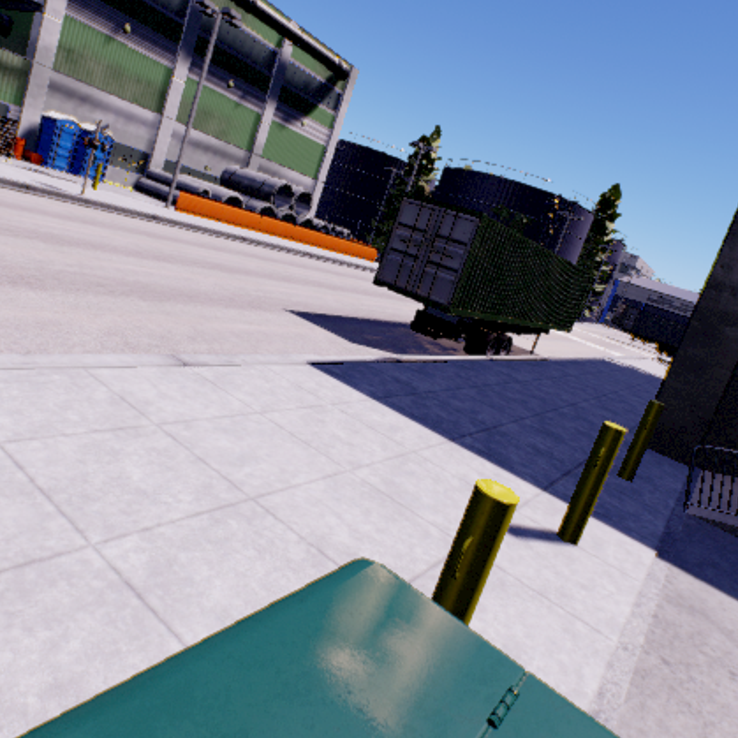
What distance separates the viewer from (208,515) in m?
3.93

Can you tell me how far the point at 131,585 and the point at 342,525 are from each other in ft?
5.52

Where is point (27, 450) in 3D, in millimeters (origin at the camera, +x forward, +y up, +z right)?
(3931, -543, -2353)

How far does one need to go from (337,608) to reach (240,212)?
106 feet

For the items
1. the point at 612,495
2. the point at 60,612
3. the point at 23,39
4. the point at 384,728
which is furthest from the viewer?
the point at 23,39

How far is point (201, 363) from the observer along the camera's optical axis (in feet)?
22.3

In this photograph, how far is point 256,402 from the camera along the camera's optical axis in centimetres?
625

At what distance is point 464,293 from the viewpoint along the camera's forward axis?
43.7 ft

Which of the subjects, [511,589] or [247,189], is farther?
[247,189]

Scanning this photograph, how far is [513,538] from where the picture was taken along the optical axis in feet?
17.0

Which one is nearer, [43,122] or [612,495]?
[612,495]

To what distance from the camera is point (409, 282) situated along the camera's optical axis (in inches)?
533

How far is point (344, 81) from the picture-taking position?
46.3 m

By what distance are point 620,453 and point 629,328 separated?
173 ft

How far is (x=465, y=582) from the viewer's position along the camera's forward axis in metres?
2.74

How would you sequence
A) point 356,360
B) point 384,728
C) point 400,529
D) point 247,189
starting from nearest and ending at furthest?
point 384,728 < point 400,529 < point 356,360 < point 247,189

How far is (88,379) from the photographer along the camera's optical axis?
5.36 m

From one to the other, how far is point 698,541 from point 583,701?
4322mm

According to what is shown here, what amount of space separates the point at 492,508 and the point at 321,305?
13814mm

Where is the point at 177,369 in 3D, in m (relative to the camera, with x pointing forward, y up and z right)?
(6.42, 0.02, -2.18)

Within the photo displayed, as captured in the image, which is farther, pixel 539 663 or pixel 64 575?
pixel 539 663

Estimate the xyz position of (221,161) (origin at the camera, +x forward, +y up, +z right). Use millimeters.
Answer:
(40101, 15313, -10827)

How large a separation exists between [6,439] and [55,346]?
9.73 ft
